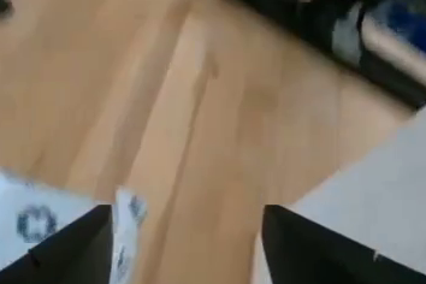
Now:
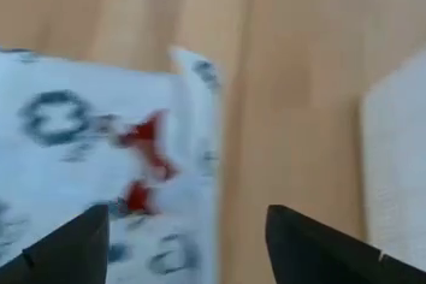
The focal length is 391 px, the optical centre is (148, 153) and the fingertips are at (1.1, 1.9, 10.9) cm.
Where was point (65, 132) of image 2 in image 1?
[39, 234]
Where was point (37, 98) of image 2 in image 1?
[26, 208]
